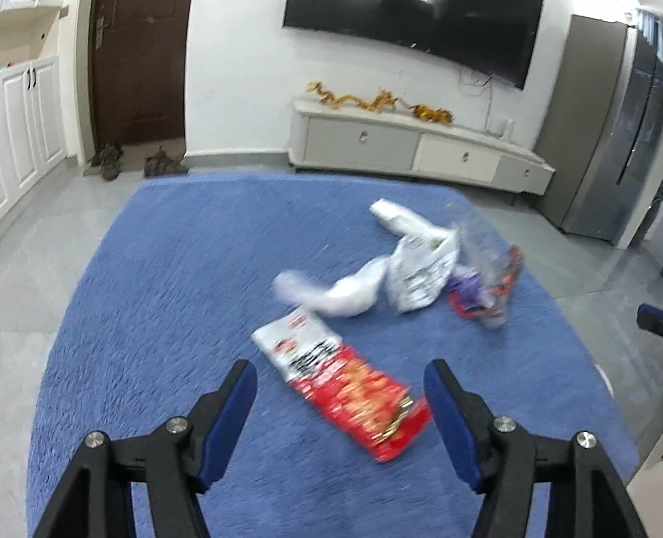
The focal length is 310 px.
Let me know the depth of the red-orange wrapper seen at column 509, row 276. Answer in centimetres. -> 32.7 cm
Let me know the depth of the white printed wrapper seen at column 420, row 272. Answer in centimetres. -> 31.1 cm
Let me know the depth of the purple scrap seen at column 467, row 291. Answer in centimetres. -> 29.7 cm
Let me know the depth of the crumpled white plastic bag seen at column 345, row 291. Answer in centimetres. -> 26.3 cm
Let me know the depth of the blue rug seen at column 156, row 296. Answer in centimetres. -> 26.5 cm
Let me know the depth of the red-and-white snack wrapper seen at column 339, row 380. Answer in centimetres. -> 21.1 cm
